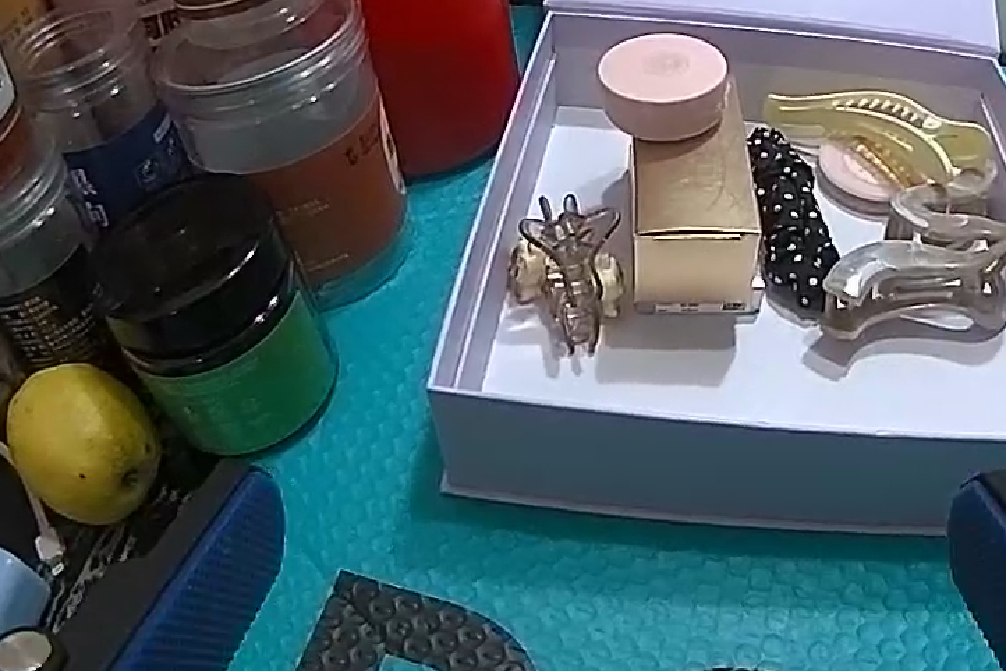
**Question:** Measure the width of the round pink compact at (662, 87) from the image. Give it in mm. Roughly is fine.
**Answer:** Something like 47 mm.

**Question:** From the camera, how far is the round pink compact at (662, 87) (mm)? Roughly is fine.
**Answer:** I'd say 318 mm.

